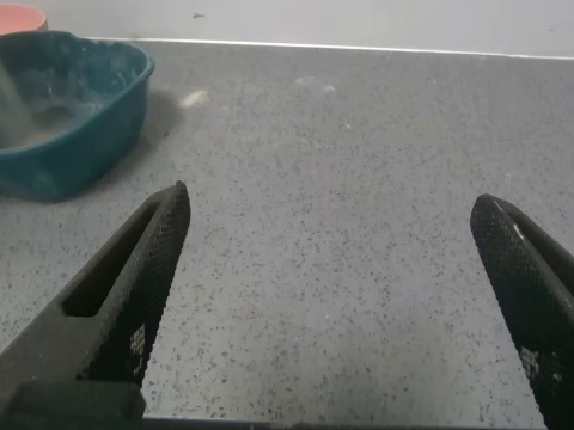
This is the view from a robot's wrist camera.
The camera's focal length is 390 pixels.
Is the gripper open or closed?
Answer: The gripper is open.
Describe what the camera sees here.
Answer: A speckled grey surface fills most of the view, with a pale wall or panel behind it. A teal container sits at the left, with part of a pinkish-orange item behind it. Two dark gripper fingers reach in from the left and right edges.
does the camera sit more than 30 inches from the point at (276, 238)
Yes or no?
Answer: No
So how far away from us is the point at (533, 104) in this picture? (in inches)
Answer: 19.3 inches
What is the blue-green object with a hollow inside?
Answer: It is an open plastic container, like a bowl or dish.
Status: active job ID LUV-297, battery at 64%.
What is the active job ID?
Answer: LUV-297
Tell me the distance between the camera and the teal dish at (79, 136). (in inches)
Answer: 12.6 inches
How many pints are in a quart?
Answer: Two pints
